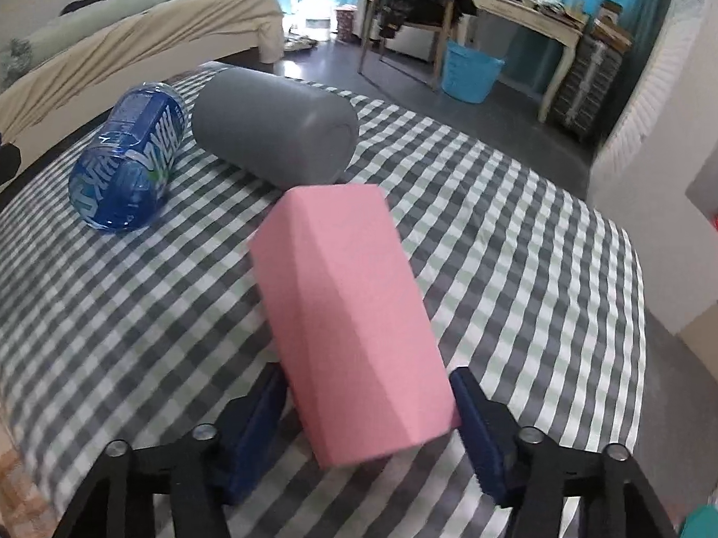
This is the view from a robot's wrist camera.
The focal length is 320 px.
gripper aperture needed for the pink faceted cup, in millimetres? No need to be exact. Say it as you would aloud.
Fifty-seven millimetres.
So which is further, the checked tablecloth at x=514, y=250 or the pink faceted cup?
The checked tablecloth.
